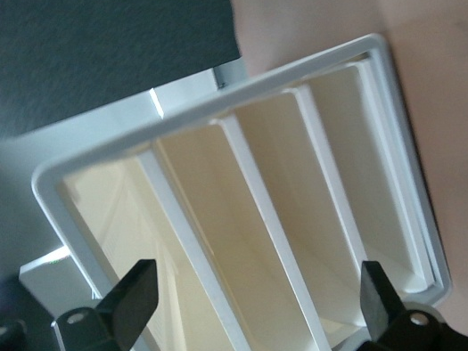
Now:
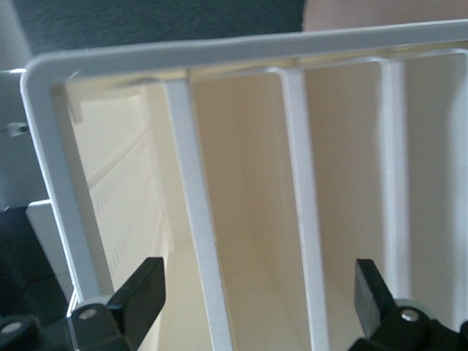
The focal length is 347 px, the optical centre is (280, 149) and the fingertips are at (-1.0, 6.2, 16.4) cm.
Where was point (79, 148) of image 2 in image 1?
[85, 219]
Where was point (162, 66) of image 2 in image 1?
[131, 145]
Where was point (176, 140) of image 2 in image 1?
[157, 193]
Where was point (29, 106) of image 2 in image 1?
[43, 202]
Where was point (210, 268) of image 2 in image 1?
[209, 278]
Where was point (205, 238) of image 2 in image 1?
[199, 257]
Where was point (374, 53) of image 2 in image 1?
[286, 86]
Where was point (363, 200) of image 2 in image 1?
[314, 192]
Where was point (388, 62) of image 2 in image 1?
[298, 91]
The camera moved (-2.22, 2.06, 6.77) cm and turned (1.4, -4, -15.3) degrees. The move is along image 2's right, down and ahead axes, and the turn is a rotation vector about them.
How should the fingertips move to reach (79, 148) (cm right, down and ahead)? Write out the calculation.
Match in image 1: (85, 219)
Lens distortion: small
With the camera's turn undone = (85, 219) rotated by (-1.4, 4, 15.3) degrees = (103, 176)
Parallax in y = 176 − 148 = 28 px
Pixels from centre = 176 − 149 = 27 px
Depth = (focal length × move down − pixels from centre × move ahead) ÷ parallax = (347 × 2.06 − 27 × 6.77) ÷ 28 = (714.82 − 182.79) ÷ 28 = 532.03 ÷ 28 = 19.0 cm
Right of the camera = (x − centre x) × depth ÷ focal length = (79 − 280) × 19.0 ÷ 347 = -11.0 cm
Down from the camera = (y − centre y) × depth ÷ focal length = (148 − 149) × 19.0 ÷ 347 = -0.1 cm
From the fingertips = (right, down, depth) − fingertips = (-11.0, -0.1, 19.0) − (-1.0, 6.2, 16.4) = (-10.0, -6.3, 2.6) cm
Between the fingers? no
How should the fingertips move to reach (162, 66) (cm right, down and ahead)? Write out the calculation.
Match in image 1: (131, 145)
Lens distortion: small
With the camera's turn undone = (131, 145) rotated by (-1.4, 4, 15.3) degrees = (164, 118)
Parallax in y = 118 − 66 = 52 px
Pixels from centre = 118 − 149 = -31 px
Depth = (focal length × move down − pixels from centre × move ahead) ÷ parallax = (347 × 2.06 − (-31) × 6.77) ÷ 52 = (714.82 − (-209.87)) ÷ 52 = 924.69 ÷ 52 = 17.8 cm
Right of the camera = (x − centre x) × depth ÷ focal length = (162 − 280) × 17.8 ÷ 347 = -6.1 cm
Down from the camera = (y − centre y) × depth ÷ focal length = (66 − 149) × 17.8 ÷ 347 = -4.3 cm
From the fingertips = (right, down, depth) − fingertips = (-6.1, -4.3, 17.8) − (-1.0, 6.2, 16.4) = (-5.1, -10.5, 1.4) cm
Between the fingers? no
